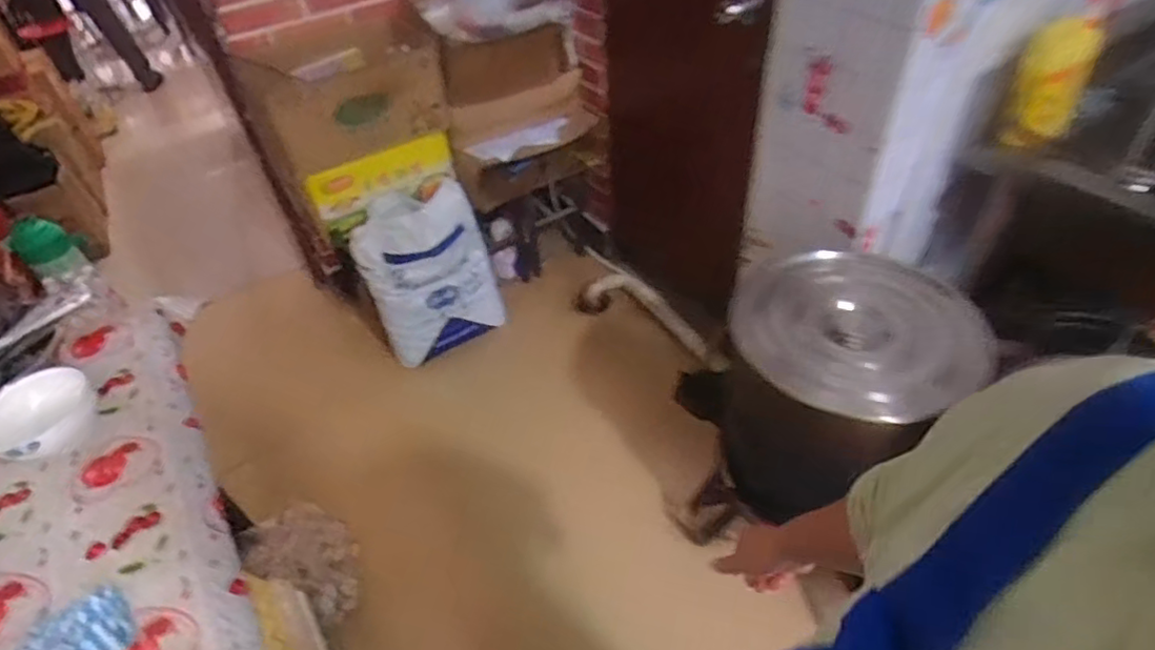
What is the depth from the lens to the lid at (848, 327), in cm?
107.1
